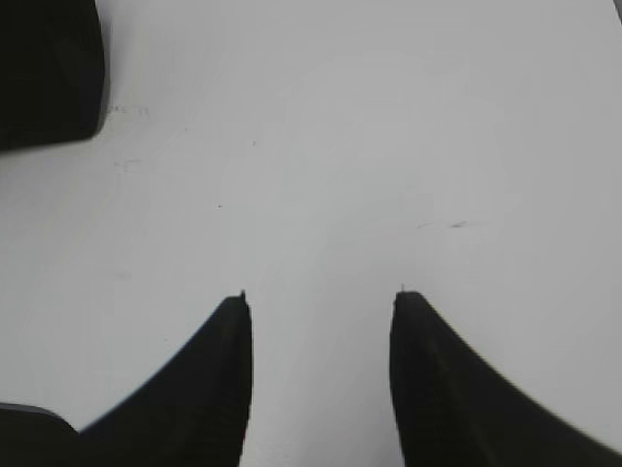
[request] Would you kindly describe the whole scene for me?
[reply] The view shows a mostly bare, pale surface with a few small dark marks and scuffs. Two dark gripper fingers reach in from the bottom edge, and part of a dark object is visible in the upper left corner. Another dark shape shows at the lower left corner.
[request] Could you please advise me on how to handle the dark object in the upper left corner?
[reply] Move the camera to see the whole object before trying to grip it, as only part of it is in view.
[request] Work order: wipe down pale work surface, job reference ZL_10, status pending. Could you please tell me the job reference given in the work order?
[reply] The job reference in the work order is ZL_10.
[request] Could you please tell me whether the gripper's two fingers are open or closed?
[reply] Open, with a gap between them.
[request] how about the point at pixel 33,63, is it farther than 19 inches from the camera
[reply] no
